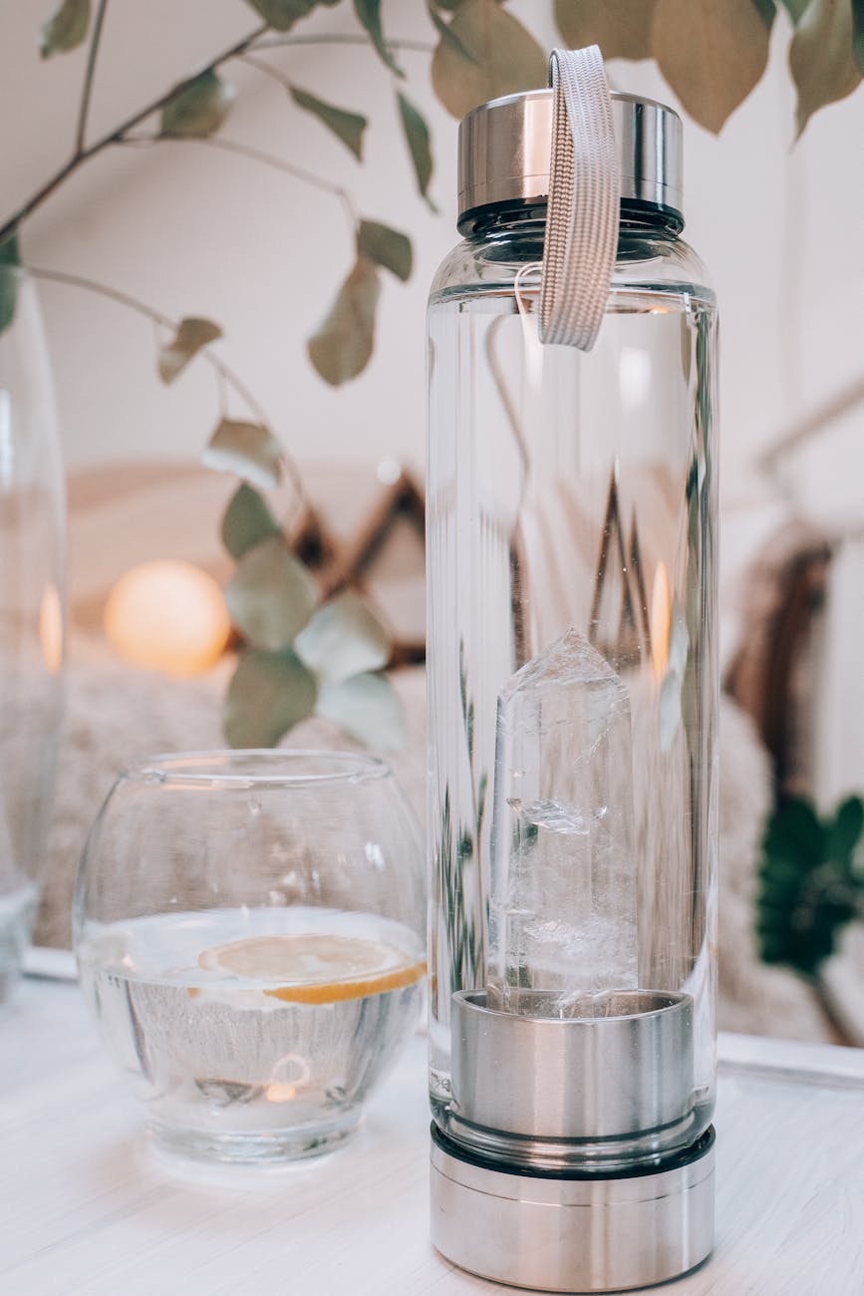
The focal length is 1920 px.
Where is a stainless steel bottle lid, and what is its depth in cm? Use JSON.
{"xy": [526, 152], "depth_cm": 41.1}
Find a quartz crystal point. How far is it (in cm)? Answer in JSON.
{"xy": [564, 837], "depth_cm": 43.0}
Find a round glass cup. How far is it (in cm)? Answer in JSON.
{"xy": [251, 942], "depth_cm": 49.2}
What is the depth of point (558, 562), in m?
0.436
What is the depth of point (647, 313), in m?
0.429
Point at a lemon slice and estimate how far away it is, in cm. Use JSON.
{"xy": [315, 966], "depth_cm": 48.3}
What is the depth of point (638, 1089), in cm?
42.0
